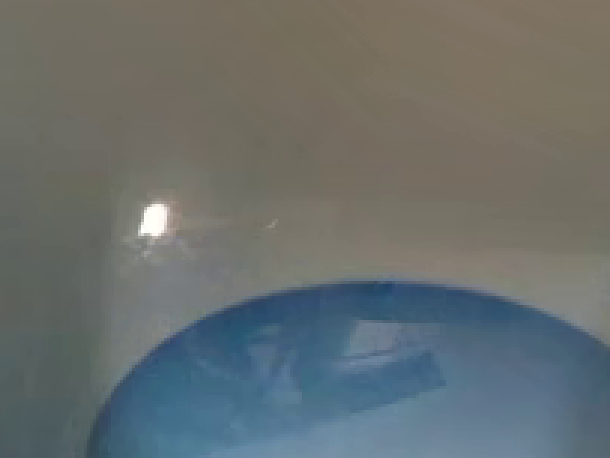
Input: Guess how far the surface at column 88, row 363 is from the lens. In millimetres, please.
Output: That's 66 millimetres.
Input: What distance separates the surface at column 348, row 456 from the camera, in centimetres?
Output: The depth is 6.8 centimetres.
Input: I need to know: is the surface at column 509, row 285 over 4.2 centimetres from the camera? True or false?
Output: True.
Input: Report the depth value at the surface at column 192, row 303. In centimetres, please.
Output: About 6.3 centimetres.
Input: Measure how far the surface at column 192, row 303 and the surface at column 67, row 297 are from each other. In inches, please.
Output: Somewhere around 0.3 inches.
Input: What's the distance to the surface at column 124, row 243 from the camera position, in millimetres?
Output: The surface at column 124, row 243 sits about 62 millimetres away.
